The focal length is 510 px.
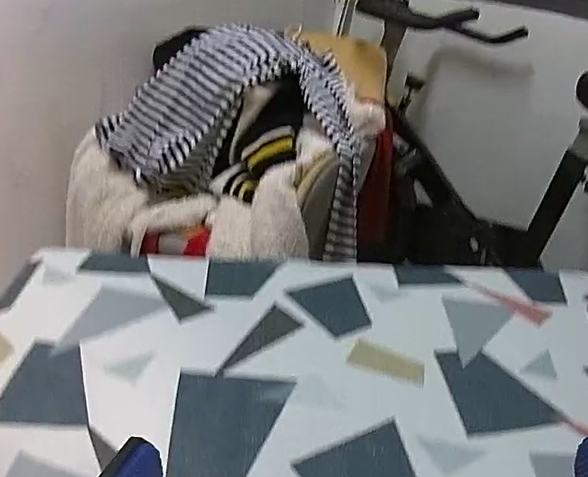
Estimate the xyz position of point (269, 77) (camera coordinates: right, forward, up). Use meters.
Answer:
(-0.052, 0.954, 0.310)

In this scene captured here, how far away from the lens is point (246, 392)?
1.558ft

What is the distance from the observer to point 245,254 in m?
0.87

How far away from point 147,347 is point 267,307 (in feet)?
0.53

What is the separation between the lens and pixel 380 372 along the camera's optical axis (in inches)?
20.12

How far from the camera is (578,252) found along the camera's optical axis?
1.31 metres

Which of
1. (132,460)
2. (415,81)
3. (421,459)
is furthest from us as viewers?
(415,81)

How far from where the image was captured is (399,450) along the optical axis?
0.41 metres

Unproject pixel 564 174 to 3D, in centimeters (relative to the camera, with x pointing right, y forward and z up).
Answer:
(61.5, 106.0, 16.1)

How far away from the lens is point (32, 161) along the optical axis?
1.06 m

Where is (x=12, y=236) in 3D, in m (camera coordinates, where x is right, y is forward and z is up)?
(-0.663, 1.074, 0.021)

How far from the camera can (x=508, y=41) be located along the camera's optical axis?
125.0cm

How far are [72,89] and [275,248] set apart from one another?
65.6cm

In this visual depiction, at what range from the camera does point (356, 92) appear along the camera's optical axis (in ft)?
3.62

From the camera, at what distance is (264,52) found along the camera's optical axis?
97.5cm

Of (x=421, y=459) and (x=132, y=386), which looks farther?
(x=132, y=386)

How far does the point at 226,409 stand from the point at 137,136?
71.3 cm

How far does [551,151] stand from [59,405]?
1.35 metres

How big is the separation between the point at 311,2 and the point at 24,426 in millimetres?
1527

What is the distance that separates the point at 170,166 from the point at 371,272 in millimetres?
487

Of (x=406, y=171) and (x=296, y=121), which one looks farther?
(x=406, y=171)

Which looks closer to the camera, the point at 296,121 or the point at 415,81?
the point at 296,121

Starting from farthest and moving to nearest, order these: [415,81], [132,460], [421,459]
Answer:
[415,81], [421,459], [132,460]
